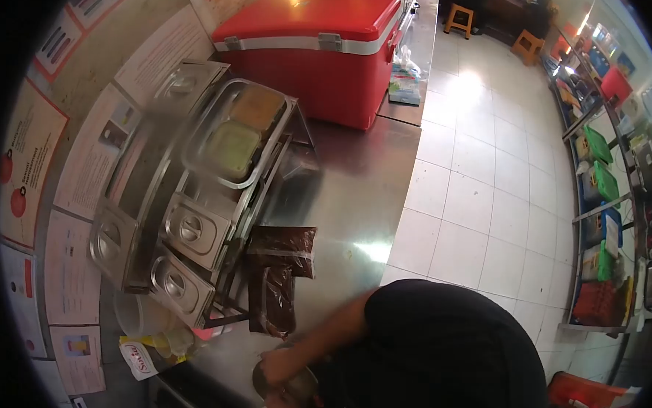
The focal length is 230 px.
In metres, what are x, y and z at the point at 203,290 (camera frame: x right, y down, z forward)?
(-0.249, 0.169, 0.381)

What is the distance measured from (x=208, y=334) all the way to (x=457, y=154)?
74.16 inches

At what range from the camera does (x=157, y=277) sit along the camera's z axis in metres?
0.388

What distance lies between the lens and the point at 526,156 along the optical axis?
138.0 cm

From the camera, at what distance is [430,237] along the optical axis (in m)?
1.353

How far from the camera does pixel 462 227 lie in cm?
131.7

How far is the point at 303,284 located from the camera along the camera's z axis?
1196mm

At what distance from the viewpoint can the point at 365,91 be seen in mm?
556

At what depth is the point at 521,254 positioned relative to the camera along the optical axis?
116.1 cm

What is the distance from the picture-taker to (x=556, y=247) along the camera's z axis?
104.0 cm

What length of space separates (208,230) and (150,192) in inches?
6.13

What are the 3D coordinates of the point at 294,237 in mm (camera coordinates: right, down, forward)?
(-85, 91, 601)

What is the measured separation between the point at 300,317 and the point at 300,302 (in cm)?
12.2

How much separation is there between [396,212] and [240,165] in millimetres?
422

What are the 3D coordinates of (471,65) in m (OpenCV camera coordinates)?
(1.689, -1.683, 1.897)

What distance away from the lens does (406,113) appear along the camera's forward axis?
71.2cm

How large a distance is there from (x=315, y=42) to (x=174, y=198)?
18.15 inches
